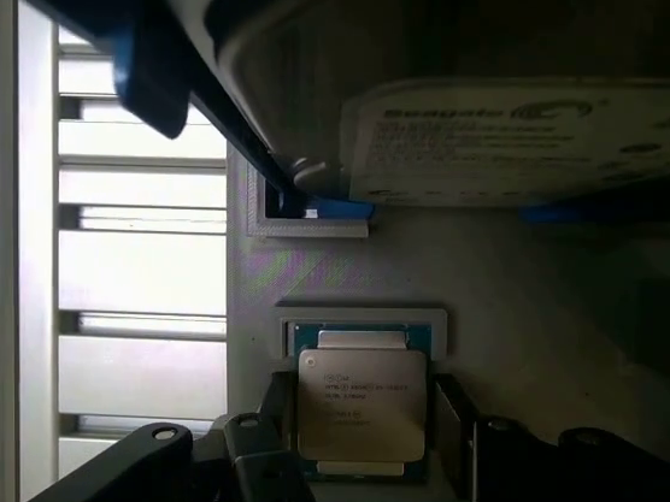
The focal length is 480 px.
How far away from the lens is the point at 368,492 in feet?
0.52

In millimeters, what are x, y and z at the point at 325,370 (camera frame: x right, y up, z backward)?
(-3, -38, -152)

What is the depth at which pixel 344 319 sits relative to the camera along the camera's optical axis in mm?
157

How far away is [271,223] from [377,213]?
50 mm

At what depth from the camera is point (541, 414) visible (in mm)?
167

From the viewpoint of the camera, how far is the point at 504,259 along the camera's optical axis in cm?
16.5

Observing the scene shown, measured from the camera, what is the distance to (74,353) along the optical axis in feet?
0.58

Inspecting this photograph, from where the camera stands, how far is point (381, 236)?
165 millimetres

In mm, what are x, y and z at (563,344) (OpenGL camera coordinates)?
(79, -33, -166)

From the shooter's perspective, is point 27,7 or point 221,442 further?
point 27,7

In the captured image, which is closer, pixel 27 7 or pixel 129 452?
pixel 129 452

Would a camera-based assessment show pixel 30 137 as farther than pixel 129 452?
Yes

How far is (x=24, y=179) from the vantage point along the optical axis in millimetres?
174

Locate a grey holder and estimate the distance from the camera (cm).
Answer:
(362,316), 15.7 cm

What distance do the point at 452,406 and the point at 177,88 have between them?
0.352 ft

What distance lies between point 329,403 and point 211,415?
0.05 metres

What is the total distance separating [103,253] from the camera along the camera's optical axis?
0.17m

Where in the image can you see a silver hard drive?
(518, 141)

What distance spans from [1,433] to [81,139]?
117 millimetres

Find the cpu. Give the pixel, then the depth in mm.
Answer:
[363,402], 151 mm
